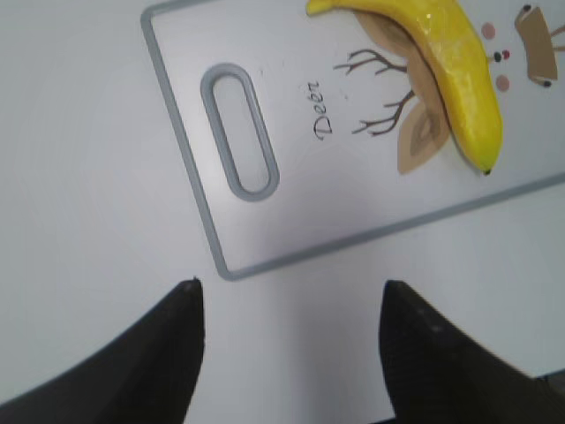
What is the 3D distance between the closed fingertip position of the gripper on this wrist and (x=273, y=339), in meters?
0.244

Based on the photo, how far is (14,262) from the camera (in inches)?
13.09

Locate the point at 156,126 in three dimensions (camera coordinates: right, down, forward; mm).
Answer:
(-99, -55, 334)

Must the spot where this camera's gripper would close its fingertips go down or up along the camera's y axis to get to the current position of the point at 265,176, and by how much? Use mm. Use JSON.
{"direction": "up", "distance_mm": 50}

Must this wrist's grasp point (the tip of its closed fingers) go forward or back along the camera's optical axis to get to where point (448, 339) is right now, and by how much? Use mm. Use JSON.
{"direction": "back", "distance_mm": 33}

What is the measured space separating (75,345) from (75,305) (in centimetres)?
3.2

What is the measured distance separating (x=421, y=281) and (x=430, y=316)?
274 millimetres

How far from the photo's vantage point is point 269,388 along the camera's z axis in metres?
0.352

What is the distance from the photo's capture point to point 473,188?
1.146 ft

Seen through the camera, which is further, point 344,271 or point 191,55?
point 344,271

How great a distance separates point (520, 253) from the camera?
360mm

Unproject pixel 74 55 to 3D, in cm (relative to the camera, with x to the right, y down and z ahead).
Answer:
(-15.7, -10.8, 32.7)

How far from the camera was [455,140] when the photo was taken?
345mm

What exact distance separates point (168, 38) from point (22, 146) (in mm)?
136

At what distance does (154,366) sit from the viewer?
0.081 m

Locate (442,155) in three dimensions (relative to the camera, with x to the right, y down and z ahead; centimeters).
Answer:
(12.5, -3.5, 34.5)

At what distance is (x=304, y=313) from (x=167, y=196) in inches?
5.63

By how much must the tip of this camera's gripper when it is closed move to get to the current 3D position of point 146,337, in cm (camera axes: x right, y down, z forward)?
(-2.9, -0.5, -3.4)

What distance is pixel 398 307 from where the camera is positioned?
103mm

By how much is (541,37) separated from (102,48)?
34.0 centimetres

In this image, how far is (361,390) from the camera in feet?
1.172

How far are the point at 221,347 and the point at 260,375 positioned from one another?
40 millimetres

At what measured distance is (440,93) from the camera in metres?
0.341
